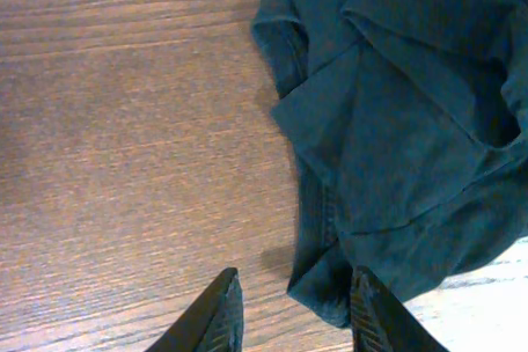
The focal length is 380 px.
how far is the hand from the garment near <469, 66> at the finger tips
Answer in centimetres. 16.7 cm
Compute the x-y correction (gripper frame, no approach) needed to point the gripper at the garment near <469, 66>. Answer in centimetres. right by 9.4 cm, up by 2.5 cm
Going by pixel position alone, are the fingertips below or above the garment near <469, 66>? below
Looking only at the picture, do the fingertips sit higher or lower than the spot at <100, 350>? higher
